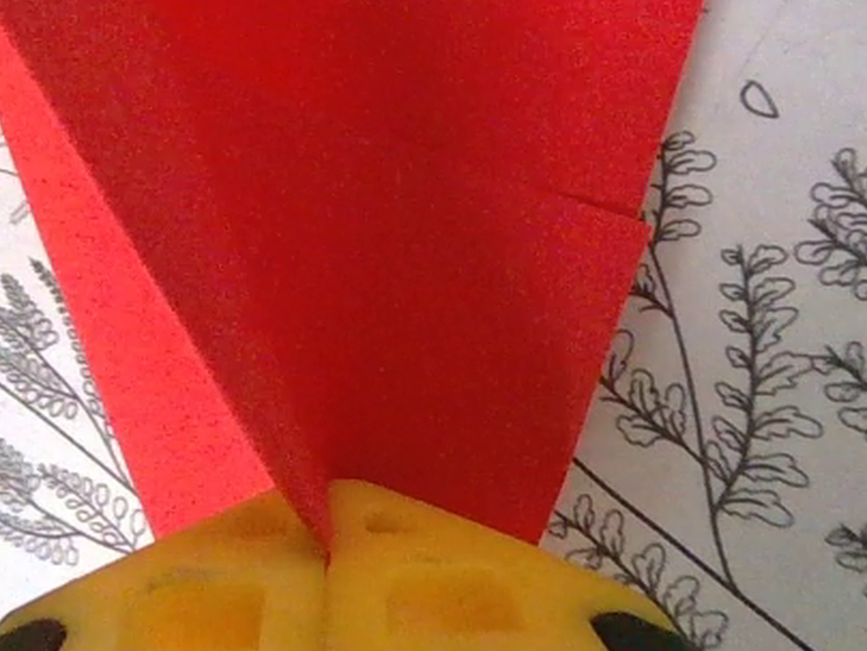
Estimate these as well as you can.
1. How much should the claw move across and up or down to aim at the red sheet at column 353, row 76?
Right by 0.003m, then up by 0.044m.
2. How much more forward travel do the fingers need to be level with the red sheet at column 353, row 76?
Roughly 0.024m.
